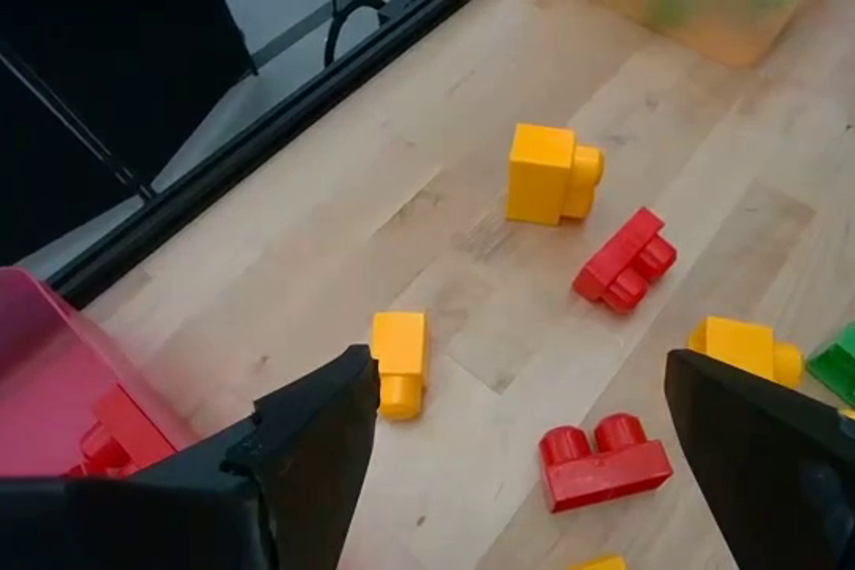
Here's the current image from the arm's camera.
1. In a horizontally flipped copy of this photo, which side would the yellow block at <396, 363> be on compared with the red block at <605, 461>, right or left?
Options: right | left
right
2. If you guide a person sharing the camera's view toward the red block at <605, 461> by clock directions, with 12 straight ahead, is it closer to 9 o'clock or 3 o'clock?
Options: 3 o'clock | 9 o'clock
3 o'clock
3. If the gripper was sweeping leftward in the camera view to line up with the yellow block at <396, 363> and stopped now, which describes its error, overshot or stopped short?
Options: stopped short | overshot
stopped short
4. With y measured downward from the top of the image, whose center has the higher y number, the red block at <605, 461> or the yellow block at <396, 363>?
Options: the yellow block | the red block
the red block
